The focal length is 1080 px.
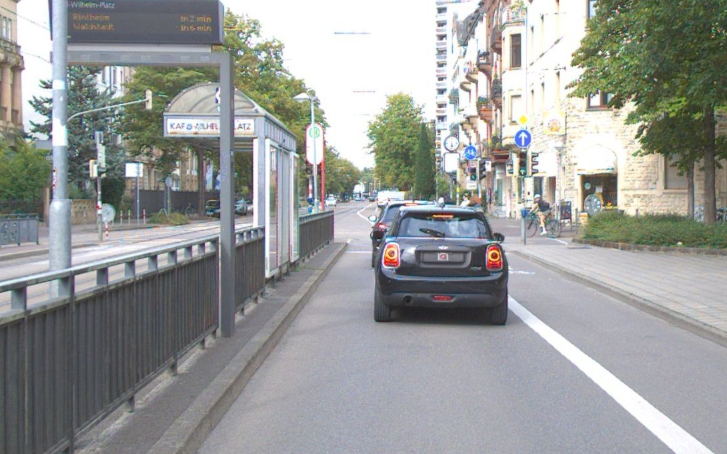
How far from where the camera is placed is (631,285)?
1811 centimetres

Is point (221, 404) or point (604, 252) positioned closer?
point (221, 404)

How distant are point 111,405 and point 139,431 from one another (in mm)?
227

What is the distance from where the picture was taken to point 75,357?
5.66 metres

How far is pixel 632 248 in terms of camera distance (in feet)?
90.5

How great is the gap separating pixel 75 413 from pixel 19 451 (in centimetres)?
104

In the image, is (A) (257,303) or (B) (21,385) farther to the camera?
(A) (257,303)

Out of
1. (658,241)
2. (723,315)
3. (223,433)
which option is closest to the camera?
(223,433)

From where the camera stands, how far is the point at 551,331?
1272 centimetres

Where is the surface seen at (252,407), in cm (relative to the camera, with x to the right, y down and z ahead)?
(-80, 126, 800)

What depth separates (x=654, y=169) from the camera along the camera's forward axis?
46.7m

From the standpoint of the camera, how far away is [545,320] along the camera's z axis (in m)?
14.1

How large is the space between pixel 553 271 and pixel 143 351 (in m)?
17.1

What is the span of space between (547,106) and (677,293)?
38960 millimetres

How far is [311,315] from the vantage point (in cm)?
1415

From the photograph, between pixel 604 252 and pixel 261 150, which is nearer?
pixel 261 150

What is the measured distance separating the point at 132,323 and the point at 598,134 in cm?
4305

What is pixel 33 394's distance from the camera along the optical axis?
16.3 ft

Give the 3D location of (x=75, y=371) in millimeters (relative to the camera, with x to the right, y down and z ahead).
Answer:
(-1454, 696, 5644)

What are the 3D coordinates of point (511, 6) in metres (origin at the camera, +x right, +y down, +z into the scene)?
(9.68, -13.74, 69.61)

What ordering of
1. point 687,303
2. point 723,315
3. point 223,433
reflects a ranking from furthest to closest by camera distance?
point 687,303, point 723,315, point 223,433

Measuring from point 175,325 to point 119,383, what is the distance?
5.76 ft

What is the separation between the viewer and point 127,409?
7136 millimetres
